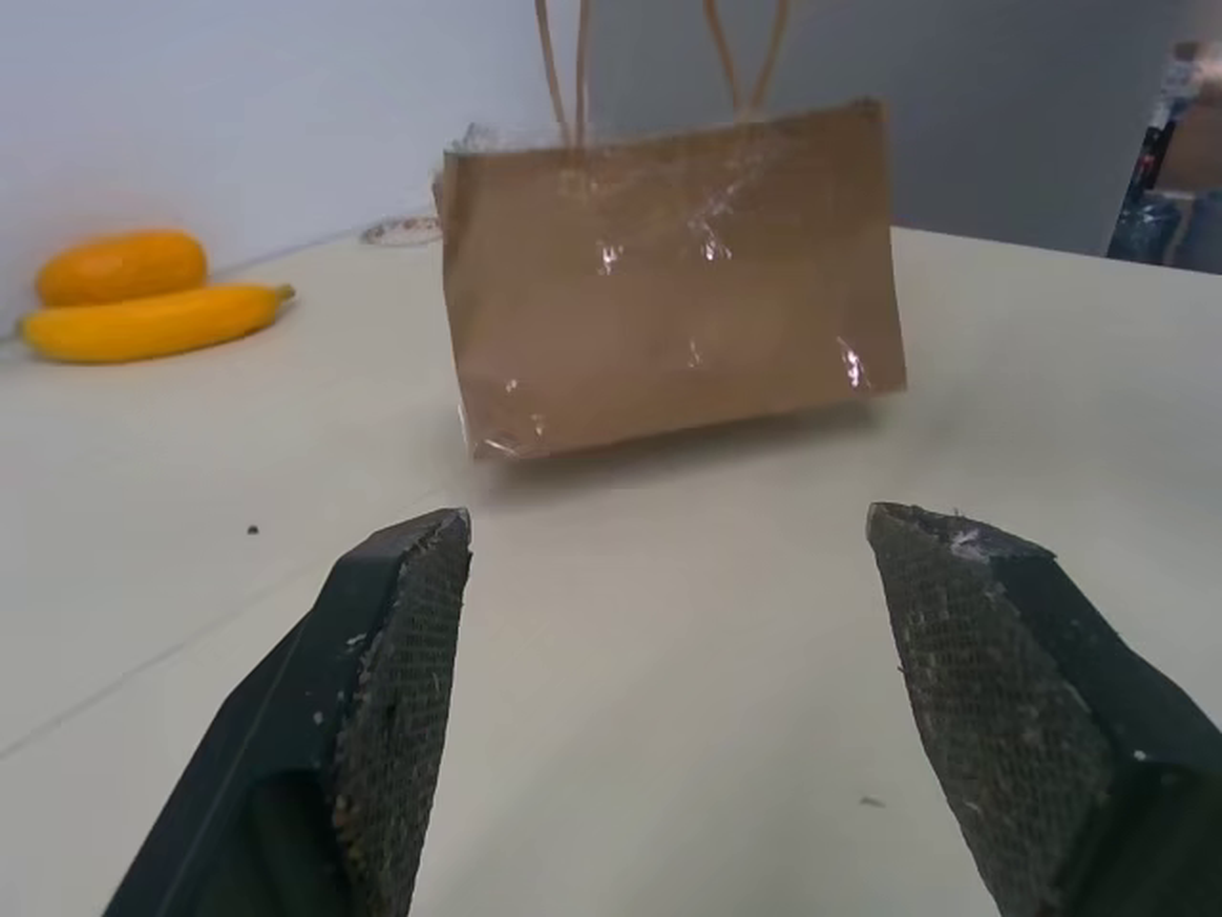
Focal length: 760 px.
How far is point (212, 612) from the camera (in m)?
0.278
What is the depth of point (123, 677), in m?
0.253
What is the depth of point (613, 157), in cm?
32.2
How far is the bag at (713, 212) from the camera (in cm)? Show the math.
True size ≈ 19.6 cm
Opposite edges: (443, 236), (889, 198)
Size in the image = √((889 − 443)² + (236 − 198)²) = 448 px
Distance from the camera = focal length × true size / size in the image = 760 × 19.6 / 448 = 33.3 cm
